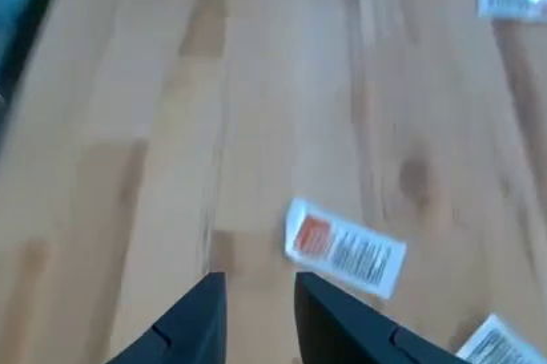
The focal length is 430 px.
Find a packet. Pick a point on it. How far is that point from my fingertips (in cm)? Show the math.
Where the fingertips would meet: at (267, 288), depth ~ 10.9 cm
Packet: at (344, 251), depth ~ 23.2 cm
Ahead = object depth - fingertip depth = 23.2 - 10.9 = 12.3 cm
Right of the fingertips ~ 5.3 cm
Down from the fingertips ~ 0.1 cm
Total distance = sqrt(ahead**2 + right**2 + down**2) = sqrt(12.3**2 + 5.3**2 + 0.1**2) = 13.4 cm
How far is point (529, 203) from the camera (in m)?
0.236
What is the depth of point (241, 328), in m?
0.218
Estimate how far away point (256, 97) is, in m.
0.275
